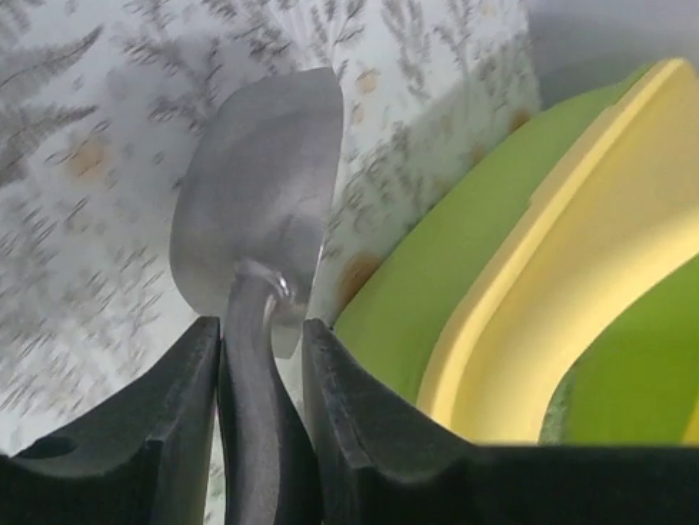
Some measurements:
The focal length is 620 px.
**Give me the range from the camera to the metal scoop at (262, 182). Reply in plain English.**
15.8 cm from the camera.

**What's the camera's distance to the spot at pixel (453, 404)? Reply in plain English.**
Approximately 22.1 cm.

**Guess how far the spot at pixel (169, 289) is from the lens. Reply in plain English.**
Roughly 23.0 cm from the viewpoint.

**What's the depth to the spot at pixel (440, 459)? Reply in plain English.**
7.3 cm, roughly.

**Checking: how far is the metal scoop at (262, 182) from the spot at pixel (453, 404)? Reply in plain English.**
The distance is about 11.1 cm.

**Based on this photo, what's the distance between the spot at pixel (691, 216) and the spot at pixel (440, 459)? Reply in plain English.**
I'd say 23.9 cm.

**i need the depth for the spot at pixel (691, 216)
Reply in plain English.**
Around 27.0 cm.

